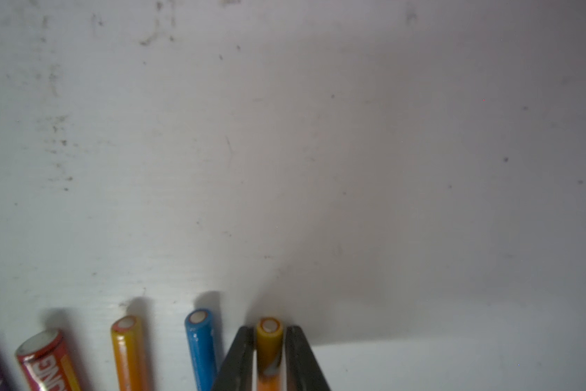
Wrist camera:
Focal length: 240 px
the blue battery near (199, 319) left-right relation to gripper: left
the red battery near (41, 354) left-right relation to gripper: left
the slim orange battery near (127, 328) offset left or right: 0.051 meters to the left
